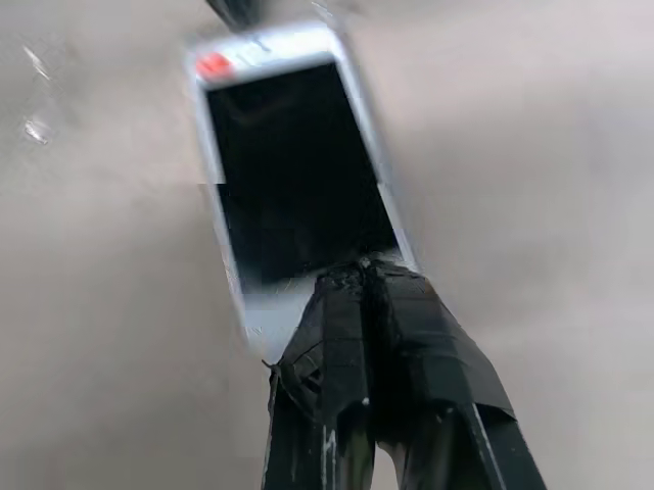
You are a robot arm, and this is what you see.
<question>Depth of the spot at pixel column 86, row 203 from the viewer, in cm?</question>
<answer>Roughly 13.9 cm.</answer>
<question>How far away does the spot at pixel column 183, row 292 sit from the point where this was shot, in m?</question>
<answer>Depth: 0.131 m.</answer>
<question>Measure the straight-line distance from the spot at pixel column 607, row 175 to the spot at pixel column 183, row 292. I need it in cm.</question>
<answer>Roughly 15.3 cm in a straight line.</answer>
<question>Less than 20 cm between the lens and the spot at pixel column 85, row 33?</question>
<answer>Yes.</answer>
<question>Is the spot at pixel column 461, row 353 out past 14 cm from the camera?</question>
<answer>No.</answer>
